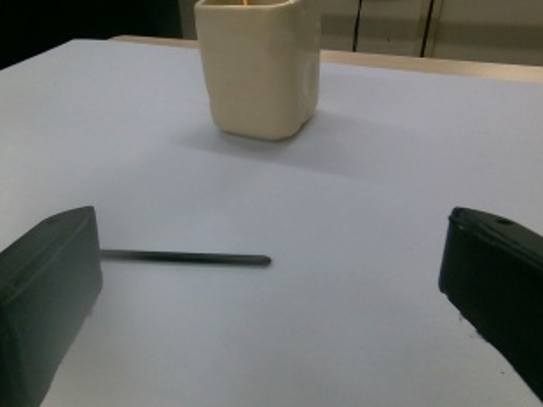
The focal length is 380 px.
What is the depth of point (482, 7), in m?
1.229
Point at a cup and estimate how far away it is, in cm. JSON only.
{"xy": [259, 35], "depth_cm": 27.0}
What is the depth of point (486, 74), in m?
0.436
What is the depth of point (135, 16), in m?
1.301
